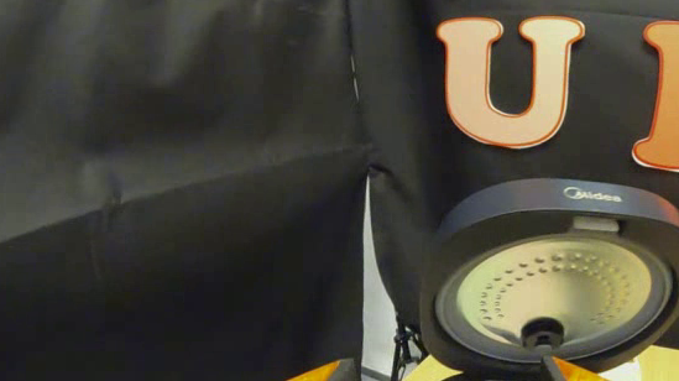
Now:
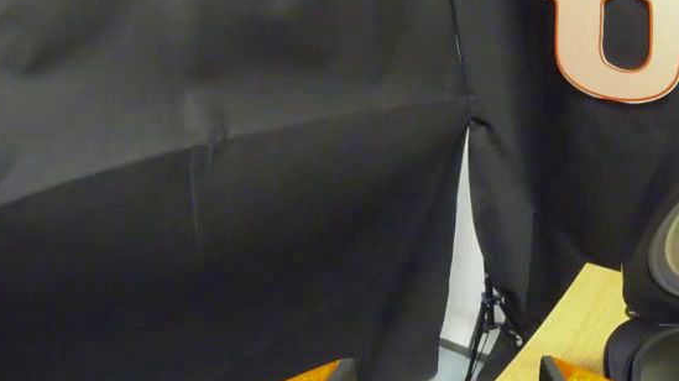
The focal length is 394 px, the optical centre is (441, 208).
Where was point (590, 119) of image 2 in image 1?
[483, 163]
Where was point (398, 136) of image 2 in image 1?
[288, 187]
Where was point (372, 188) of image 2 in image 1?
[264, 237]
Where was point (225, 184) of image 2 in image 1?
[123, 243]
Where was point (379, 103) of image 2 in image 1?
[267, 157]
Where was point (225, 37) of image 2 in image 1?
[118, 110]
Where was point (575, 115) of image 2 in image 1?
[469, 159]
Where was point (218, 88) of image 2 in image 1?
[113, 158]
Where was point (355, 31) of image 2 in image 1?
[243, 90]
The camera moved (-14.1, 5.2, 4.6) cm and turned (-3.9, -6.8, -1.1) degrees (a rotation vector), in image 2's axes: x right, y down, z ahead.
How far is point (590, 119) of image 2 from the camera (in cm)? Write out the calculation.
Match in image 1: (483, 163)
Lens distortion: too large to triangulate
Depth by eye ≈ 82.7 cm
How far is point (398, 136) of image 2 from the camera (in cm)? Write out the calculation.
Match in image 1: (288, 187)
Lens distortion: too large to triangulate
Depth by eye ≈ 76.2 cm
